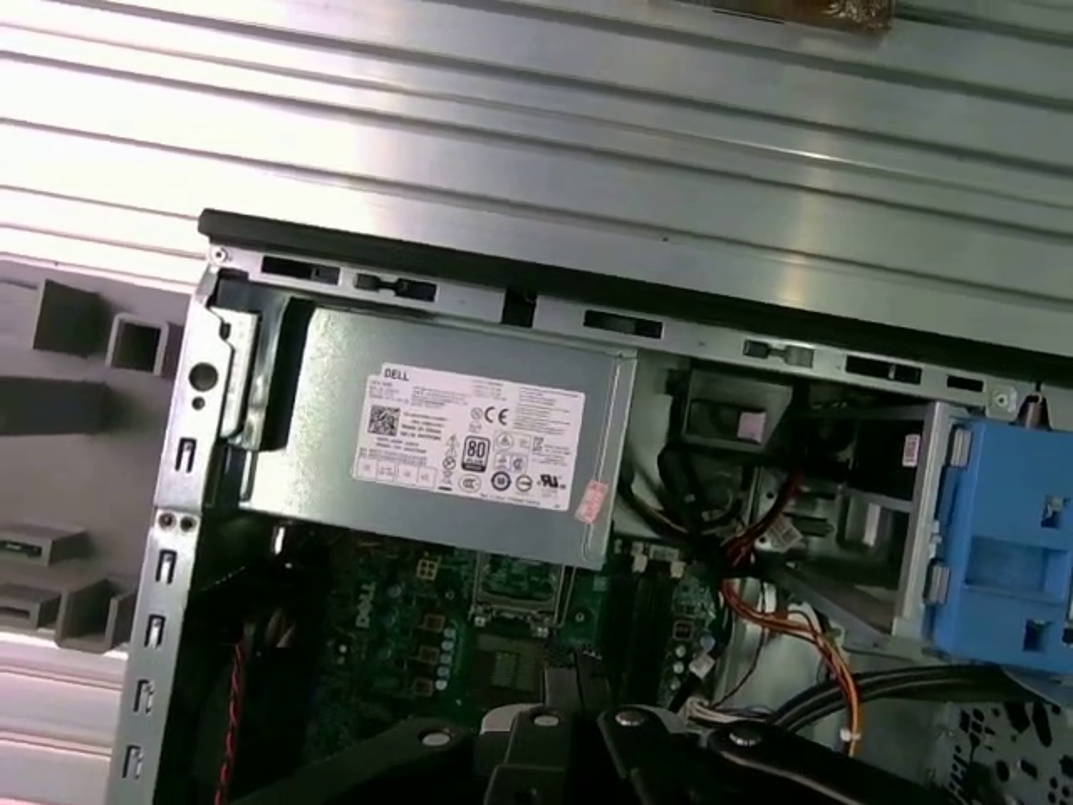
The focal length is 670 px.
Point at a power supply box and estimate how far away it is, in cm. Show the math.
Pixel: (460, 436)
Opposite edges: (293, 407), (619, 461)
Size in pixels = √((619 - 293)² + (461 - 407)²) = 330 px
Physical size ≈ 11.7 cm
Depth = focal length × physical size / size in pixels = 670 × 11.7 / 330 = 23.8 cm
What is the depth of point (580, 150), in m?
0.395
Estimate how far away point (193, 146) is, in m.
0.392
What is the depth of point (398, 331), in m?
0.236
